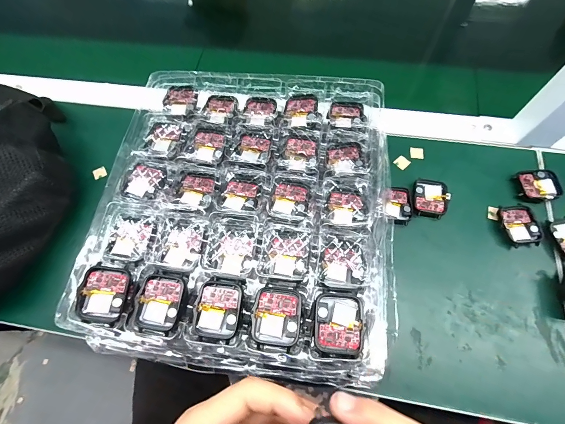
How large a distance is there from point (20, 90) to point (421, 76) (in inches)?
24.04

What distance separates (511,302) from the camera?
1.008 feet

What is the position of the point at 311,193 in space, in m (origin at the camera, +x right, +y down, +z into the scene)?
(0.028, -0.018, 0.287)

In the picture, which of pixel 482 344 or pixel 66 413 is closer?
pixel 482 344

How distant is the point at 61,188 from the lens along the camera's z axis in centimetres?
34.3

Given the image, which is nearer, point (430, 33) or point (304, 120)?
point (304, 120)

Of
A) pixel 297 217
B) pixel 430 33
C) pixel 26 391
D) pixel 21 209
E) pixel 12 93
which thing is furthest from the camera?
pixel 26 391

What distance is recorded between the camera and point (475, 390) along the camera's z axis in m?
0.280

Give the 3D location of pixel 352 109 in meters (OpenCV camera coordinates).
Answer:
(0.077, -0.113, 0.329)

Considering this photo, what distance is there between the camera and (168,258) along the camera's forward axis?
27.0 centimetres

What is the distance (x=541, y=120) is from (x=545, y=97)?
0.025 metres

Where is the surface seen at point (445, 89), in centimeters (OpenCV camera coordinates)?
(23.3, -17.6, 42.9)

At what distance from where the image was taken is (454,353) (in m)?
0.291

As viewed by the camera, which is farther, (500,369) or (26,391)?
(26,391)

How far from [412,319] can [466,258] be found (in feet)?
0.303

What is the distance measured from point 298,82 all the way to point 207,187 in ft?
0.506

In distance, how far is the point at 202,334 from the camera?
239 mm

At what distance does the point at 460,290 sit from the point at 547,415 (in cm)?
12.3

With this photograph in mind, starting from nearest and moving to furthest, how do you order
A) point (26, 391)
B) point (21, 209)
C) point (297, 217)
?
1. point (297, 217)
2. point (21, 209)
3. point (26, 391)

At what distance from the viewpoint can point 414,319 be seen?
30.5cm

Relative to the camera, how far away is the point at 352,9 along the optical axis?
0.759 metres

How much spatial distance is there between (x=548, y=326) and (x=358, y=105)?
0.967ft

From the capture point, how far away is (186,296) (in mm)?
251
